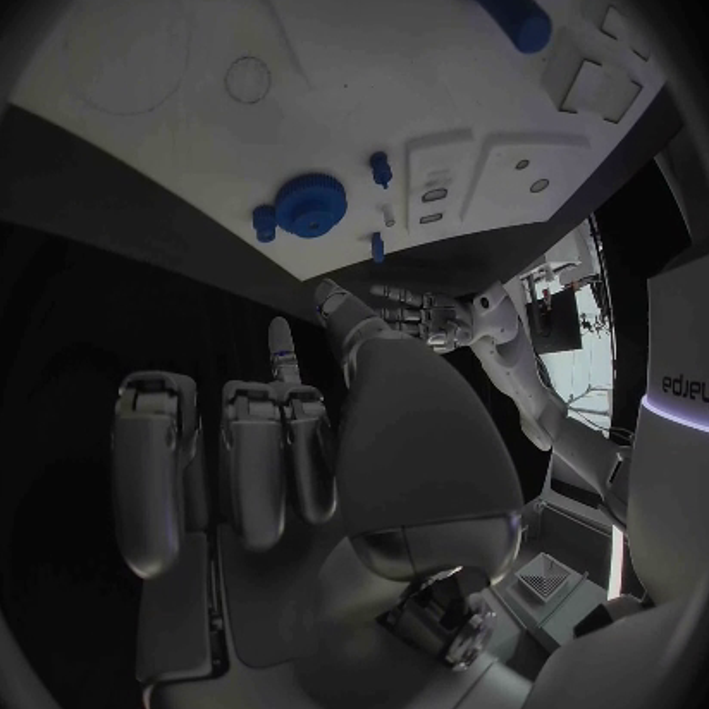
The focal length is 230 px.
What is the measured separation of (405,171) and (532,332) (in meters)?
1.874

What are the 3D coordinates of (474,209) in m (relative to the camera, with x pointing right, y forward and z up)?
(0.134, 0.219, 0.128)

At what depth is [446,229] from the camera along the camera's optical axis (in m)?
0.263

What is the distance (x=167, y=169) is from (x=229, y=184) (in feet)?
0.149

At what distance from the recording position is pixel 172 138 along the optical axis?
0.269ft

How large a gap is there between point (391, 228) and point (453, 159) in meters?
0.108

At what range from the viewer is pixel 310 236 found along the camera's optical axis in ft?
0.624

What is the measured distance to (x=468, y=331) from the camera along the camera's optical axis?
368 mm

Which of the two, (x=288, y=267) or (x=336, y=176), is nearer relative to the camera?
(x=336, y=176)

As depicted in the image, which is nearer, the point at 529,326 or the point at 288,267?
the point at 288,267

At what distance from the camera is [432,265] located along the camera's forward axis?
39.5 cm

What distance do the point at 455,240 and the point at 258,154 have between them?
0.283 m

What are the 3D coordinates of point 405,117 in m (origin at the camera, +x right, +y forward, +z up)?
(0.035, 0.117, 0.121)

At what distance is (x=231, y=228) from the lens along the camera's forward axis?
0.178 meters

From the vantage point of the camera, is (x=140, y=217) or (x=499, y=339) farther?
(x=499, y=339)

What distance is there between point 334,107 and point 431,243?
23.9 centimetres

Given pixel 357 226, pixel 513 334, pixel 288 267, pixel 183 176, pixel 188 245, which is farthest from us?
pixel 513 334

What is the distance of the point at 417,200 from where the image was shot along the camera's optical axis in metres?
0.192

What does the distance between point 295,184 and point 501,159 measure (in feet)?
0.546

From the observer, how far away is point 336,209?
17.5cm

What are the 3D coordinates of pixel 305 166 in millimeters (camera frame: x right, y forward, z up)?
(-33, 141, 108)

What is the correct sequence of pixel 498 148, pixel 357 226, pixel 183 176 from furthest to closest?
pixel 357 226
pixel 498 148
pixel 183 176

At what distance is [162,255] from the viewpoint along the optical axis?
0.570 feet
